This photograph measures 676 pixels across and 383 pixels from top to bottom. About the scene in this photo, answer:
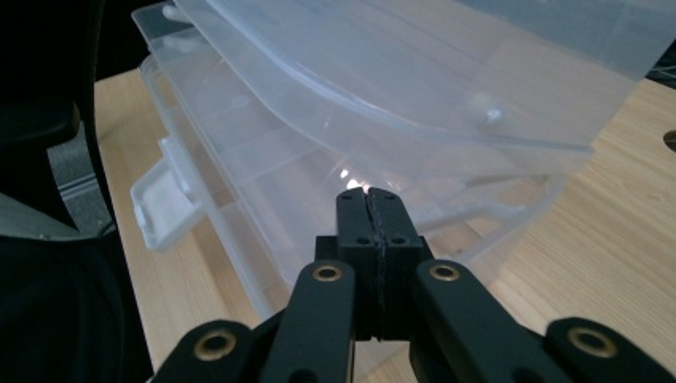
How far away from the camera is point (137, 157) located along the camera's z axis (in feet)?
1.263

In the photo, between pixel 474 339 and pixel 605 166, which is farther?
pixel 605 166

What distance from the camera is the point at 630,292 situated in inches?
9.84

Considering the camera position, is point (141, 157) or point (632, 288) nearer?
point (632, 288)

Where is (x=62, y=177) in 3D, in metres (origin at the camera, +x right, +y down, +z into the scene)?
(-1.025, -0.050, 1.284)

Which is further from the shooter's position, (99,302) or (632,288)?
(99,302)

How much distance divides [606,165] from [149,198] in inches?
16.08

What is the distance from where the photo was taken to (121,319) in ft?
0.949

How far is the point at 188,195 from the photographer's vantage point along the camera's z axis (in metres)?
0.212

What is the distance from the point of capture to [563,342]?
0.052m

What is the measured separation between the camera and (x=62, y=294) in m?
0.280

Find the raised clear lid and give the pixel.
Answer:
(399, 88)

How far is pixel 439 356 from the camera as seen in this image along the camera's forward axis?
0.217 ft

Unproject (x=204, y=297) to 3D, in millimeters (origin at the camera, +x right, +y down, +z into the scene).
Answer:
(-103, 83, 270)

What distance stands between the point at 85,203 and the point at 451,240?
1324mm

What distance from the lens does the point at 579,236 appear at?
0.284m

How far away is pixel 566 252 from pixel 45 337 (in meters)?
0.396

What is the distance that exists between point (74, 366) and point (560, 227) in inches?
15.32
